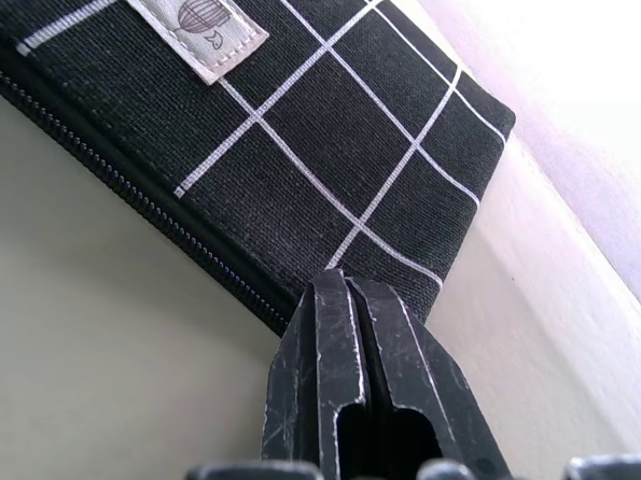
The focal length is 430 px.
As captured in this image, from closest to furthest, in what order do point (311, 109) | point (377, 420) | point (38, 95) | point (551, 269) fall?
point (377, 420) < point (38, 95) < point (311, 109) < point (551, 269)

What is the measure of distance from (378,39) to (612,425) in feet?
0.494

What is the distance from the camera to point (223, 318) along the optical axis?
0.096 m

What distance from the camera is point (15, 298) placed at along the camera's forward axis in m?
0.084

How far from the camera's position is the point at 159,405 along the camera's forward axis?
0.087 metres

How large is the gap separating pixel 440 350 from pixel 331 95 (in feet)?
0.269

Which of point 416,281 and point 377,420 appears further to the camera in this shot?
point 416,281

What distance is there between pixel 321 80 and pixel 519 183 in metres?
0.097

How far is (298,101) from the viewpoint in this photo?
11.5cm

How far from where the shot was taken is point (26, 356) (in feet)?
0.268

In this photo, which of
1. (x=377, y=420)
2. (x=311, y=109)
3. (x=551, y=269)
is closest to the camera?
(x=377, y=420)

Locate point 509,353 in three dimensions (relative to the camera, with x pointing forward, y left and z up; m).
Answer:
(0.133, -0.059, -0.035)

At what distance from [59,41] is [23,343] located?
0.206 feet

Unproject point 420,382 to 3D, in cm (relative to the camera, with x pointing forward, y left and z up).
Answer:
(6.1, -1.4, -2.1)

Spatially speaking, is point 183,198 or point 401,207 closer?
point 183,198

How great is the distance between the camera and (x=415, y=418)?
2.25 inches

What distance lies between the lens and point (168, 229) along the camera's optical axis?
0.092 meters

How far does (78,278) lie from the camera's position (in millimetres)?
89

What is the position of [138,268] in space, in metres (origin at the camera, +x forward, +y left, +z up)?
(0.095, 0.041, -0.006)

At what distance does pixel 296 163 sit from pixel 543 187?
0.121 meters

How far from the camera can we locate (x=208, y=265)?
3.70 inches

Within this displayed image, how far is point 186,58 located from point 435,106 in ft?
0.280
